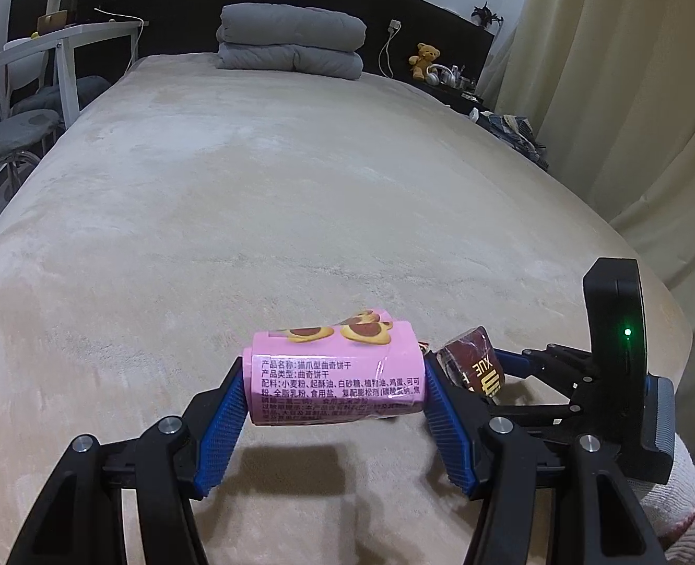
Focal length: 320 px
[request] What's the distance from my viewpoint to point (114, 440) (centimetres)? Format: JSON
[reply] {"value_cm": 13.9}
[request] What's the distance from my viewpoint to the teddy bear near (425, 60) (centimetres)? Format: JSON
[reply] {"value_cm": 160.7}
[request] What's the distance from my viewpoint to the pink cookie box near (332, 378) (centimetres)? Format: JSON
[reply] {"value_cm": 9.9}
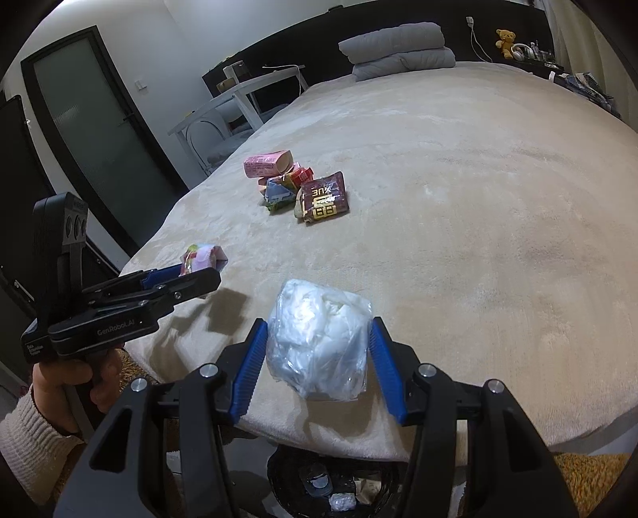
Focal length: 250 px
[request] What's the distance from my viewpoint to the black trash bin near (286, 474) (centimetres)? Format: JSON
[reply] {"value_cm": 36.8}
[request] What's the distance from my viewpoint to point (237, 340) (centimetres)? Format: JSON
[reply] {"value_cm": 20.0}
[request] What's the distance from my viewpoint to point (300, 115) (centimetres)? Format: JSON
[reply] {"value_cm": 73.2}
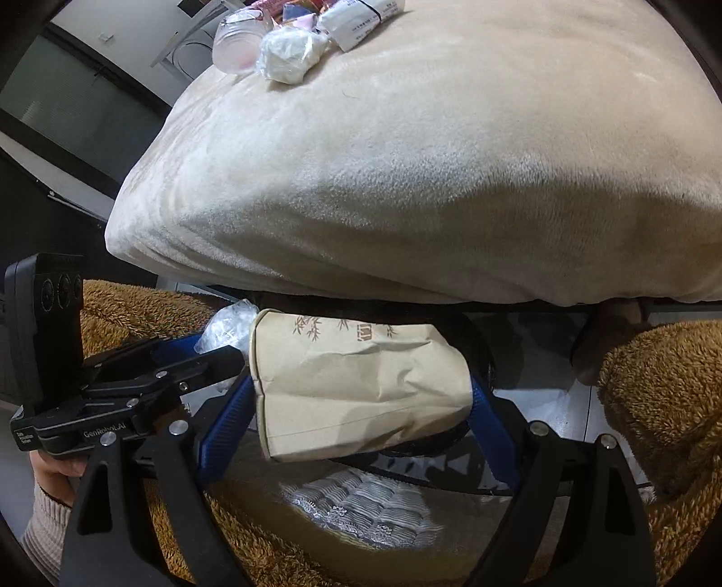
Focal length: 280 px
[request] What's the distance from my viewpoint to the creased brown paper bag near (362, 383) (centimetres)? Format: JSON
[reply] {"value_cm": 9.8}
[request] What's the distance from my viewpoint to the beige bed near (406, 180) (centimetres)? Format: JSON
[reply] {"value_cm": 11.5}
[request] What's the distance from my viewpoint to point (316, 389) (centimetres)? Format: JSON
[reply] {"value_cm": 9.9}
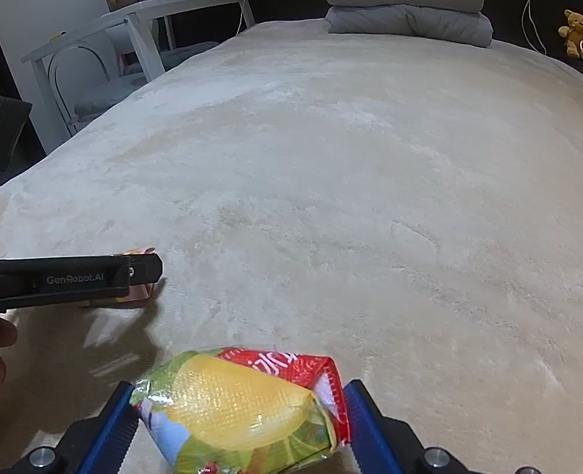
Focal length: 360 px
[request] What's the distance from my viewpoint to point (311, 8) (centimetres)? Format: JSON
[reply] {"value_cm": 148.1}
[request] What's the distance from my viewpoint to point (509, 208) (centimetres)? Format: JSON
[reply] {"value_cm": 25.2}
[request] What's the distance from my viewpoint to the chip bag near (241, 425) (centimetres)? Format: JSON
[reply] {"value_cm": 9.1}
